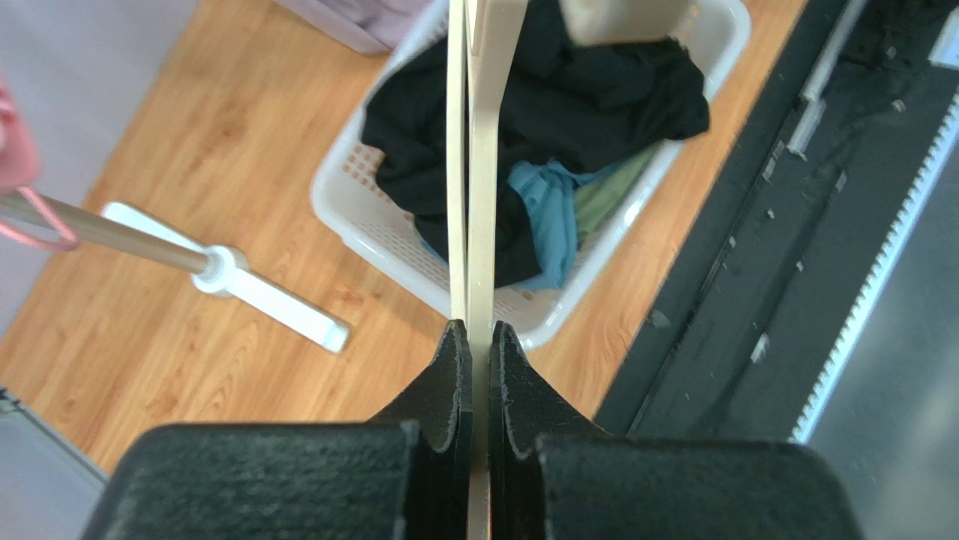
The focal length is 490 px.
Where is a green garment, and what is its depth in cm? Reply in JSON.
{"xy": [597, 197], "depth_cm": 40.2}
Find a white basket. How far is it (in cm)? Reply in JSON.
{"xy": [354, 207], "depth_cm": 46.8}
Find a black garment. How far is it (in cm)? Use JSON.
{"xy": [597, 100], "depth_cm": 36.4}
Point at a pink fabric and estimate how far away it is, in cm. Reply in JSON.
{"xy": [368, 23], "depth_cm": 53.2}
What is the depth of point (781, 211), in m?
0.458
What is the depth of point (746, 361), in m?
0.441
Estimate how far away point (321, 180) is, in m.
0.450
